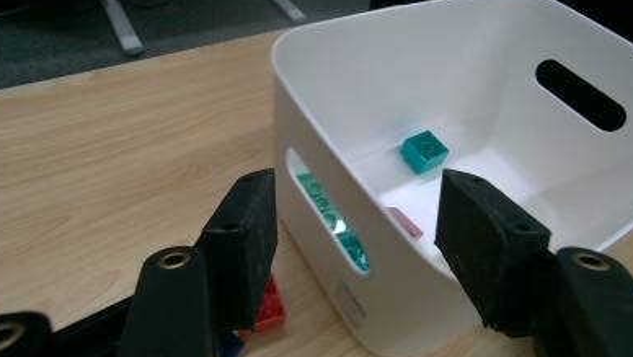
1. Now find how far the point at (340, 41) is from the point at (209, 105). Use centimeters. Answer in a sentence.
The direct distance between the point at (209, 105) and the point at (340, 41) works out to 18.8 cm.
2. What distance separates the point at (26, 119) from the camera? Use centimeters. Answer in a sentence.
The camera sees the point at (26, 119) at a depth of 32.8 cm.
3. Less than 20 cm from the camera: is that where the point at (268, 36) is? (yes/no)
No
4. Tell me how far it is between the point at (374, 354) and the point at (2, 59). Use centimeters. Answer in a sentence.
The actual distance between the point at (374, 354) and the point at (2, 59) is close to 167.5 cm.
